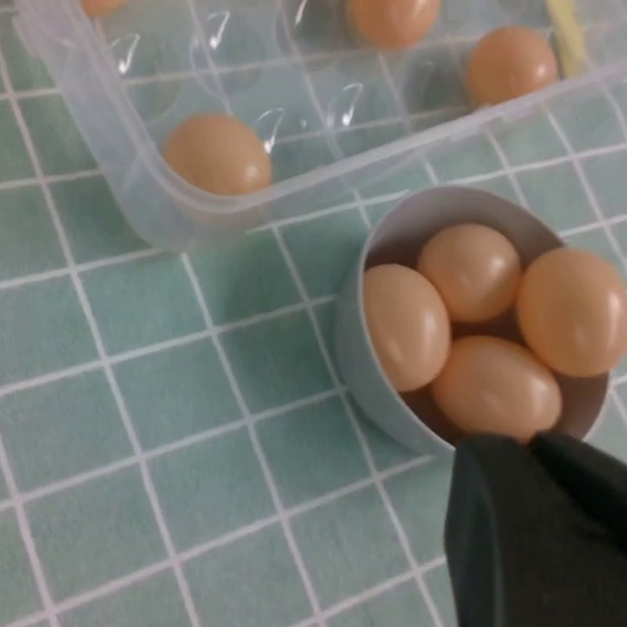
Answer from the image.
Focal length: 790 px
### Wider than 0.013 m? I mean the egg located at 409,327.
yes

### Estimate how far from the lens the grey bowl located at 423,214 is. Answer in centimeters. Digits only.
33.5

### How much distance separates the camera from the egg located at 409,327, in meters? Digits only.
0.304

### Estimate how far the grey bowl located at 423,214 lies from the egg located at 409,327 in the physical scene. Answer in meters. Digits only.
0.058

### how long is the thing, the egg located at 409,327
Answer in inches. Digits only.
2.0

